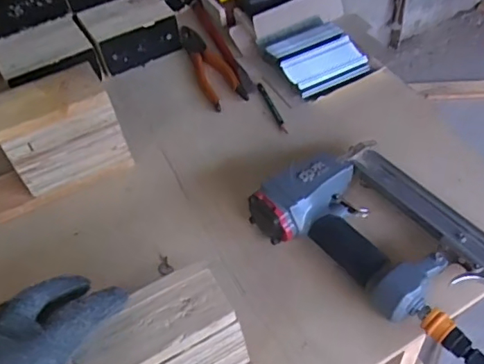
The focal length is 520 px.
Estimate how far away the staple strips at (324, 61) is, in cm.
73.8
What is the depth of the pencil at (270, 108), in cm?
69.4
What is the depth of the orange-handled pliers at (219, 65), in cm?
74.5
